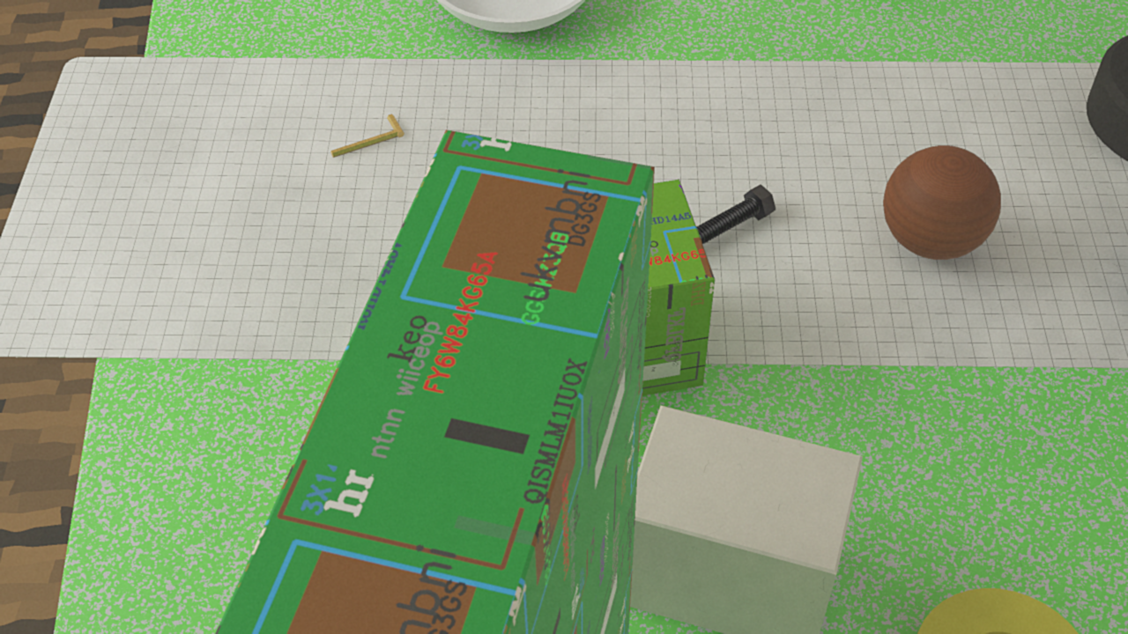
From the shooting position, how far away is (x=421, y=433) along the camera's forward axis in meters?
0.301

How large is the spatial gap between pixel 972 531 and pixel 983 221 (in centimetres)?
15.5

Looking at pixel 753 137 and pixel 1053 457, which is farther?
pixel 753 137

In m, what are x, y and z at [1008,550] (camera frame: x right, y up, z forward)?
(0.192, -0.101, 0.606)

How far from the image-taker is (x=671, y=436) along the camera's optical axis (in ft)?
1.833

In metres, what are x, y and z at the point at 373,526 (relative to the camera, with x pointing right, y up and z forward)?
(-0.039, -0.043, 0.287)

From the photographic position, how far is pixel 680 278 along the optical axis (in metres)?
0.602

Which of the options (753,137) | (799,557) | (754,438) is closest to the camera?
(799,557)

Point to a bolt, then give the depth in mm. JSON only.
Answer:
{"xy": [738, 213], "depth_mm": 718}

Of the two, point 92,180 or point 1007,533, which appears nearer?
point 1007,533

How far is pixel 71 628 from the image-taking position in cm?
58.8

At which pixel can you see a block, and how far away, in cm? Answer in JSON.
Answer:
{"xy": [738, 526], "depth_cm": 53.3}

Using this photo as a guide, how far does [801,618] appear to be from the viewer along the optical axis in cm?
55.3

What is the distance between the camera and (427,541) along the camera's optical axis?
0.285m

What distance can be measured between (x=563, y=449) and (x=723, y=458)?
26.2cm

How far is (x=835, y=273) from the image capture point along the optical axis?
70.7cm

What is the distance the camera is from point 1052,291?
0.698 metres

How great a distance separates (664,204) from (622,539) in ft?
0.703

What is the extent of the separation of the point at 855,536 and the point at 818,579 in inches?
3.55
